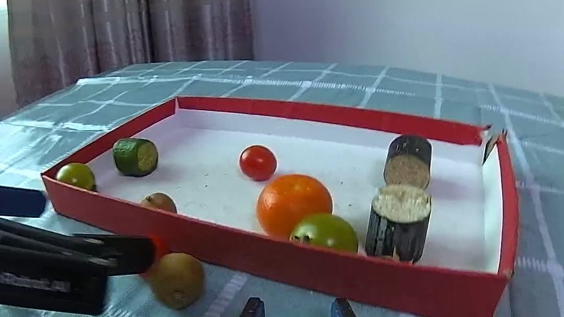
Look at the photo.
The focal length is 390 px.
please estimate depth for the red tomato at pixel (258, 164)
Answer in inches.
11.2 inches
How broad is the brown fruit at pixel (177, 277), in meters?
0.027 meters
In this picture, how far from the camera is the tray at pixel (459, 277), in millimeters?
158 millimeters
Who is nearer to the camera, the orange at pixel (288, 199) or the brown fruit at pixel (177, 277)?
the brown fruit
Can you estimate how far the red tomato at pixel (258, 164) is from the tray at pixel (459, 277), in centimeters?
17.2 centimeters
